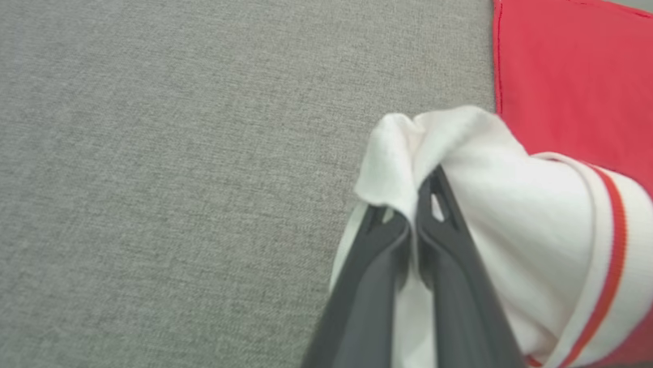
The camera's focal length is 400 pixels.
What is the distance between the camera and the point at (x=642, y=174) in cm? Roughly is fine. Tell me briefly. 17 centimeters or so.
Am I right that the point at (x=545, y=100) is closer to the camera than the point at (x=256, y=278), or not? Answer yes or no. No
Tell me if the point at (x=625, y=114) is beyond 46 centimeters from the camera. Answer yes or no. No
Please report the distance between the lens and the point at (x=638, y=131). Measure in cm. Roughly is fine. Tell me briefly. About 19 centimeters from the camera.
